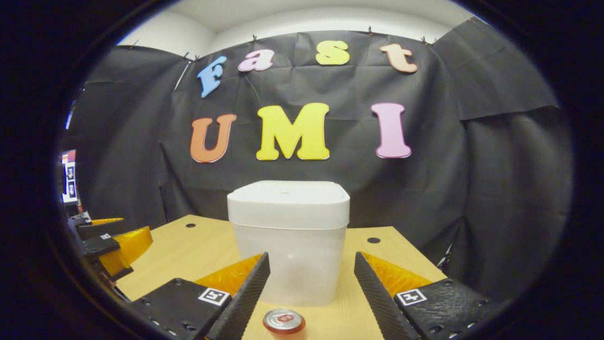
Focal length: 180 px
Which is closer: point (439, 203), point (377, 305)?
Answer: point (377, 305)
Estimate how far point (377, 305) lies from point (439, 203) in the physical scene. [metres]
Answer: 0.844
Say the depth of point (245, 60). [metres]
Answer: 0.835
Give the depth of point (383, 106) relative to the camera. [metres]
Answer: 0.692
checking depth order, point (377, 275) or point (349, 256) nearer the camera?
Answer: point (377, 275)
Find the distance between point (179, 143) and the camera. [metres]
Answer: 0.868
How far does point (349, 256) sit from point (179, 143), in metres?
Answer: 1.124
